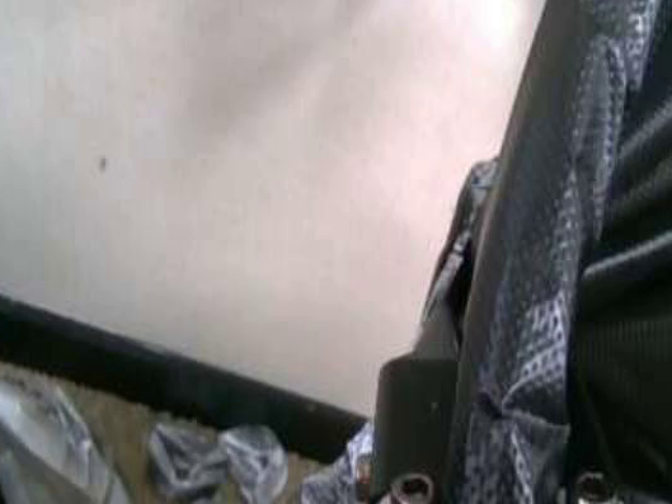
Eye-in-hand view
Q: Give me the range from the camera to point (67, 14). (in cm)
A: It's roughly 36 cm from the lens.
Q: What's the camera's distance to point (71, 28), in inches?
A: Point (71, 28) sits about 14 in away.
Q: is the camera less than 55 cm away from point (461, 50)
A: yes
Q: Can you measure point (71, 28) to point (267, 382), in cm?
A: I'd say 24 cm.
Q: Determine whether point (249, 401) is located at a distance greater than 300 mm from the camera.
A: yes
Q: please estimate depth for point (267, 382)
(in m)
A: I'd say 0.50 m.
